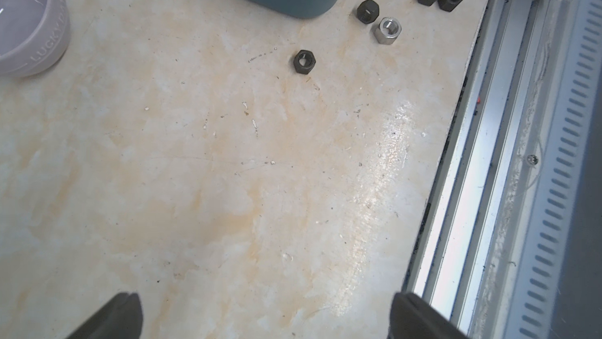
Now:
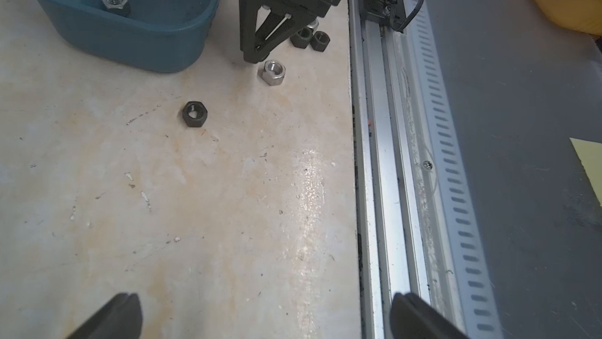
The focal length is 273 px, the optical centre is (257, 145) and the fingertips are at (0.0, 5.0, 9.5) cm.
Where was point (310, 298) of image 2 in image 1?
[367, 238]
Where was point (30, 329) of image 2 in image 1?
[176, 192]
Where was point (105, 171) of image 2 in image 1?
[229, 97]
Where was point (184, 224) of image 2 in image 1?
[280, 153]
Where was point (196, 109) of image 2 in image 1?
[306, 57]
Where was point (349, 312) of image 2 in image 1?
[398, 260]
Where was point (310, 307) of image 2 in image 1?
[366, 244]
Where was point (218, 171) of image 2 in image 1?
[314, 117]
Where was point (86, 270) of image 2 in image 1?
[210, 166]
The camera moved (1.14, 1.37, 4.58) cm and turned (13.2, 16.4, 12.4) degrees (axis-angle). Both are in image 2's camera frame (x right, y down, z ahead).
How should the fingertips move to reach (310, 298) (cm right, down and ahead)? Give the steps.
Same point in image 1: (367, 238)
Lens distortion: small, but non-square pixels can throw off triangulation
Estimated depth: about 21.6 cm
Right of the camera: about 4.1 cm
Down from the camera: about 11.2 cm
From the fingertips = (right, down, depth) - fingertips = (4.1, 11.2, 21.6) - (0.0, 5.0, 9.5) = (4.1, 6.2, 12.1) cm
Between the fingers? no
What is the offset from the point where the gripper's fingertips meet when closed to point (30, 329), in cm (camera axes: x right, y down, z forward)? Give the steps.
Same point in image 1: (176, 192)
Lens distortion: small
Without the rotation = (176, 192) rotated by (-13.2, -16.4, -12.4) degrees = (92, 303)
Shift in x = 92 - 30 = 62 px
Pixels from centre = 92 - 257 = -165 px
Depth = (focal length * move right - pixels from centre * move ahead) / shift = (273 * 1.14 - (-165) * 4.58) / 62 = (311.22 - (-755.7)) / 62 = 1066.92 / 62 = 17.2 cm
Right of the camera: about -14.4 cm
Down from the camera: about 10.8 cm
From the fingertips = (right, down, depth) - fingertips = (-14.4, 10.8, 17.2) - (0.0, 5.0, 9.5) = (-14.4, 5.8, 7.7) cm
Between the fingers? no
